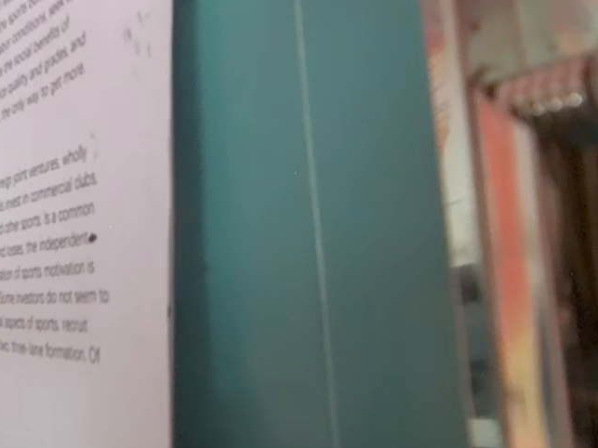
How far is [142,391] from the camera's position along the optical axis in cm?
10.8

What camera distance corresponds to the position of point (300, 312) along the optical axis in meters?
0.086

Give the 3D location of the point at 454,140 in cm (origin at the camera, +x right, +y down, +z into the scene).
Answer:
(1.5, -0.8, 6.8)

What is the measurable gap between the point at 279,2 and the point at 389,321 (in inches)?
1.69

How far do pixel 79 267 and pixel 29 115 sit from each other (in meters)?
0.039

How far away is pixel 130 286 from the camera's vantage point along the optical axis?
111 millimetres

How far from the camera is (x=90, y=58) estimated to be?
11.8cm

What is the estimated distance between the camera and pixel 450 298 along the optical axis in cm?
7.3

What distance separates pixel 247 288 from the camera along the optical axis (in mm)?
92

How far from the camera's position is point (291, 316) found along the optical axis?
0.087m

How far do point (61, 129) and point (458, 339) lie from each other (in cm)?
9.1

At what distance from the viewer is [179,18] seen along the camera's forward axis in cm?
10.1

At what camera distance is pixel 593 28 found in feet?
0.207

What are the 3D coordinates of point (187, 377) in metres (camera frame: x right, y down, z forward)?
(-0.019, 0.023, 0.101)

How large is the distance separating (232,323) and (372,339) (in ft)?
0.077

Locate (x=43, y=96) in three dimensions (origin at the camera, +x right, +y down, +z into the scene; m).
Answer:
(-0.058, -0.027, 0.130)

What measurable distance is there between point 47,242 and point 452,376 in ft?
0.302

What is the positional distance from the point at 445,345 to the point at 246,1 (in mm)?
52
